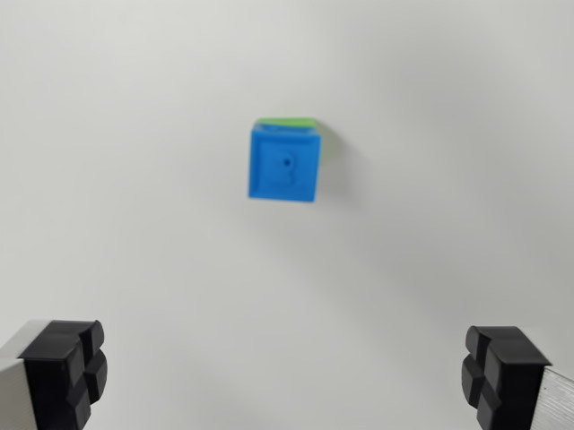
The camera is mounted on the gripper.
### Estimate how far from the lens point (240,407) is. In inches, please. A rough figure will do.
21 in

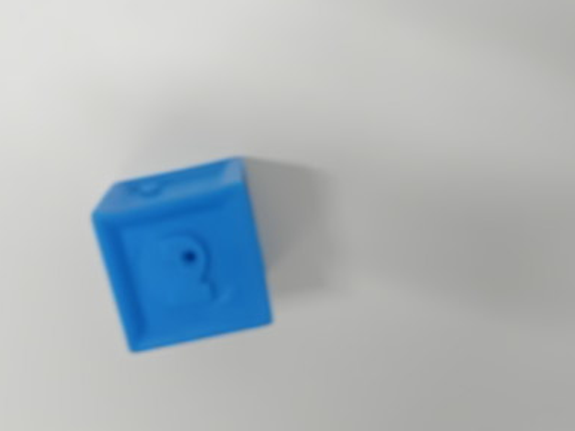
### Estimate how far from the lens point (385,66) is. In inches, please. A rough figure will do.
12 in

